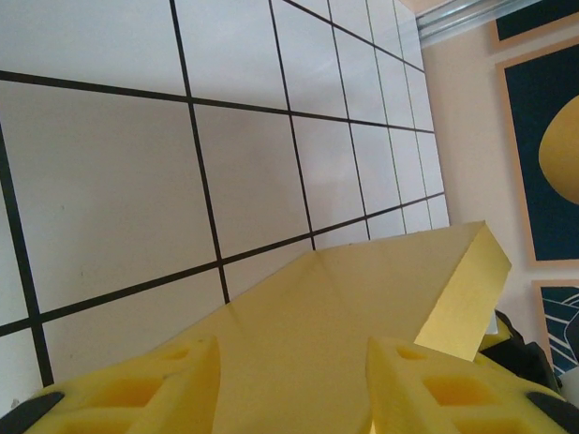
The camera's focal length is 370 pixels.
1. Depth to the point at (109, 222), please.
A) 176 mm
B) 348 mm
A)
2. Depth to the broad yellow panel near (363, 300), please.
A) 85 mm
B) 168 mm
B)
3. Depth to the point at (143, 169), please.
A) 193 mm
B) 366 mm
C) 692 mm
A)
4. Depth to the point at (512, 404), please.
A) 61 mm
B) 37 mm
C) 99 mm
A)
5. Depth to the point at (417, 310), please.
A) 145 mm
B) 292 mm
A)
6. Depth to the point at (425, 148), please.
A) 937 mm
B) 566 mm
B)
7. For the log: distance between the broad yellow panel near (363, 300) and the point at (143, 169)?
A) 129 mm
B) 46 mm
C) 77 mm
D) 216 mm
A)
8. what is distance between the point at (512, 404) and the point at (425, 148)
A) 145 mm
B) 550 mm
C) 283 mm
B)
